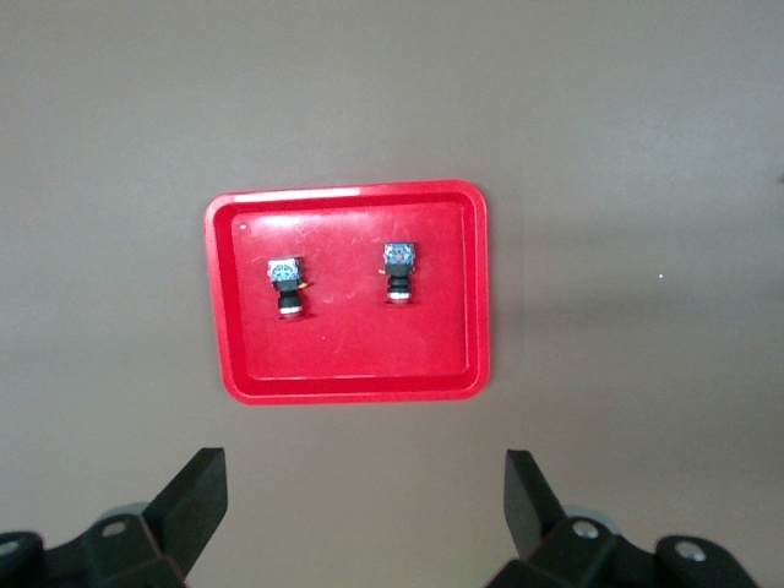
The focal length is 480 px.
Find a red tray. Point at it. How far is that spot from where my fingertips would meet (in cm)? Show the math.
Where the fingertips would meet: pixel (366, 478), depth ≈ 16.4 cm
Red tray: pixel (358, 348), depth ≈ 61.3 cm
Forward = object depth - fingertip depth = 61.3 - 16.4 = 44.9 cm
Right of the fingertips ≈ -3.8 cm
Down from the fingertips ≈ 0.1 cm
Total distance = √(forward² + right² + down²) = √(44.9² + (-3.8)² + 0.1²) = 45.1 cm
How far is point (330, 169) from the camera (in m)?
0.57
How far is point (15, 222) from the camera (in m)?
0.60
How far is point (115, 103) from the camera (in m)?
0.57
